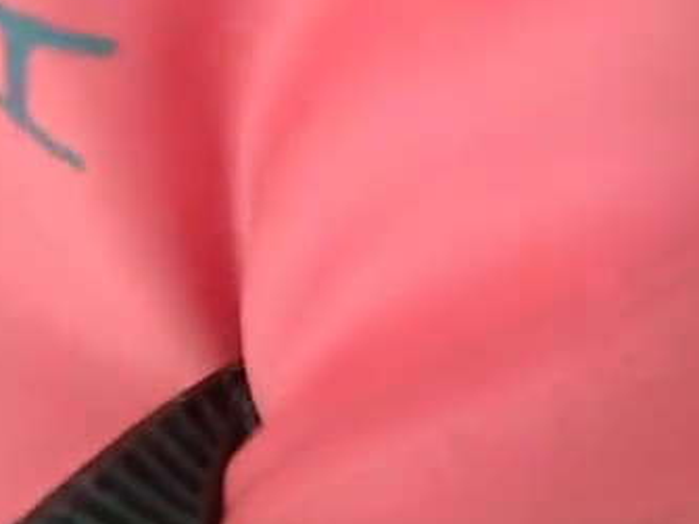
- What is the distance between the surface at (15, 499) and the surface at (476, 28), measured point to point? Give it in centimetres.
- 9.6 cm.
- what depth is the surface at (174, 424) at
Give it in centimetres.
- 11.1 cm.
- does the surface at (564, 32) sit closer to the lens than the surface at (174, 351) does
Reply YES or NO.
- YES.
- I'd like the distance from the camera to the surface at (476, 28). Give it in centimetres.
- 11.1 cm.
